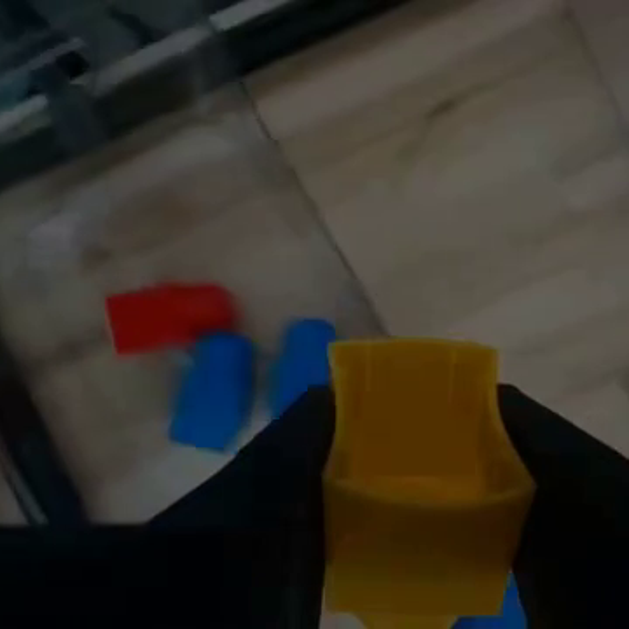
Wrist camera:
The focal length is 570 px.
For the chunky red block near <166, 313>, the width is 30 millimeters.
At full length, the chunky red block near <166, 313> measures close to 63 millimeters.
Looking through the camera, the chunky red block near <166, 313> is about 286 millimeters away.
